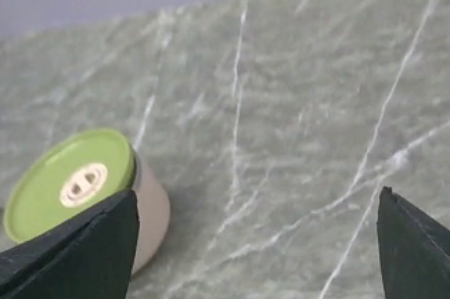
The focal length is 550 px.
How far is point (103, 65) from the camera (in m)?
0.676
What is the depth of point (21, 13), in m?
0.796
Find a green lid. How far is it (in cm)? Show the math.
Pixel: (86, 168)
Edge pixels: (4, 213), (130, 146)
Apparent size = √((130 − 4)² + (213 − 146)²) = 143 px
Physical size ≈ 11.6 cm
Depth = focal length × physical size ÷ apparent size = 550 × 11.6 ÷ 143 = 44.6 cm
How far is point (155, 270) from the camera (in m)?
0.440
